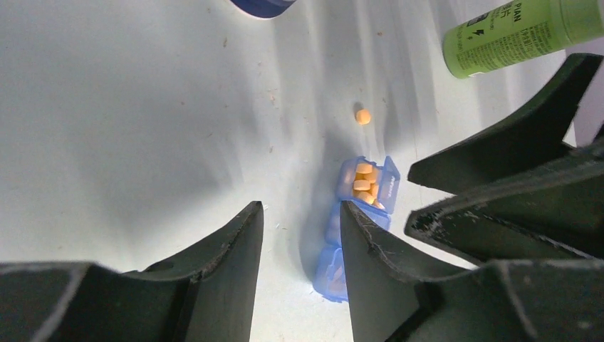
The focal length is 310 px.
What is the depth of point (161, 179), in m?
0.142
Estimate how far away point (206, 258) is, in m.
0.081
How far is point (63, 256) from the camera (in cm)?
12.0
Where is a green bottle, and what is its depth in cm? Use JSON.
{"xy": [531, 28], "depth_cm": 22.8}
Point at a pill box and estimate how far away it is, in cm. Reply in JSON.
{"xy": [330, 278], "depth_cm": 17.0}
